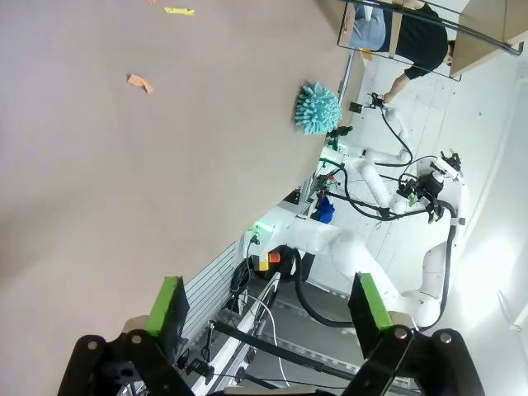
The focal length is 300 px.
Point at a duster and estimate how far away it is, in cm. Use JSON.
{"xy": [318, 106], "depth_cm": 58.2}
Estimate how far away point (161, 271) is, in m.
0.31
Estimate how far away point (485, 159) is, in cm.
232.7
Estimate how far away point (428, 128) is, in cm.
250.6
